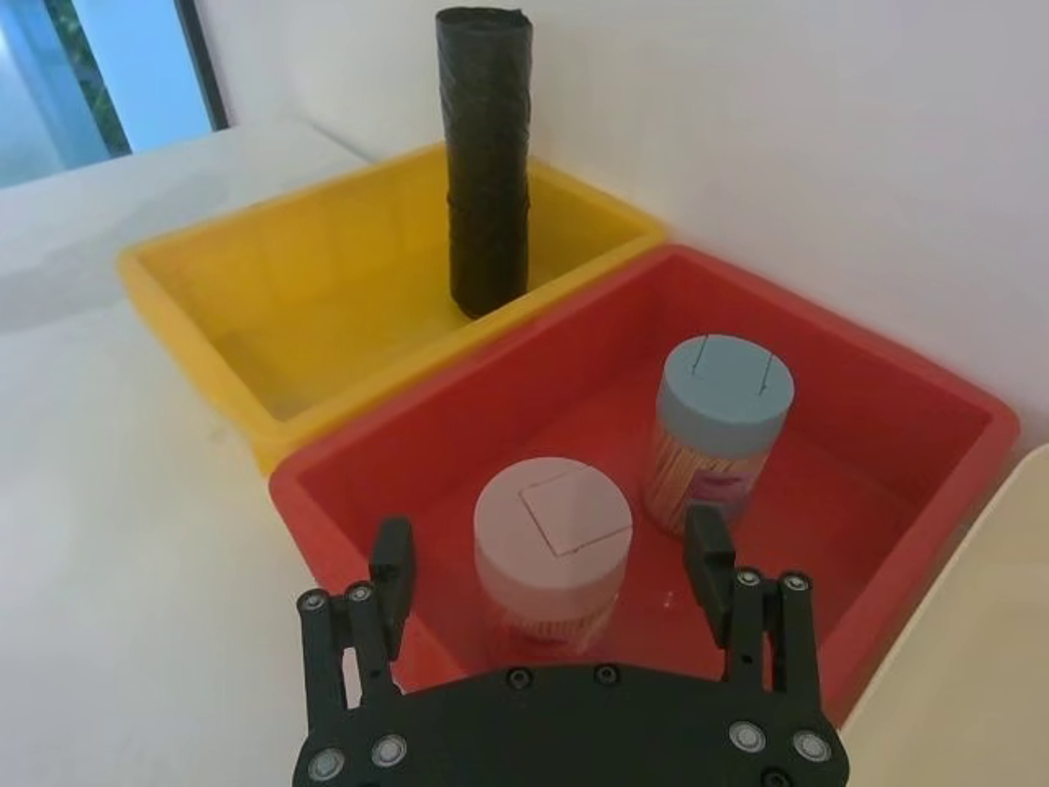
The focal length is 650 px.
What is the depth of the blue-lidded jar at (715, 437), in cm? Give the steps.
True span ≈ 4.4 cm
Opposite edges: (656, 425), (771, 449)
Apparent span = √((771 - 656)² + (449 - 425)²) = 117 px
Distance = focal length · true span / apparent span = 650 · 4.4 / 117 = 24.4 cm
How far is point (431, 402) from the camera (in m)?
0.257
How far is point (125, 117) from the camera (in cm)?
124.8
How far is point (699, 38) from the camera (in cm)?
29.5
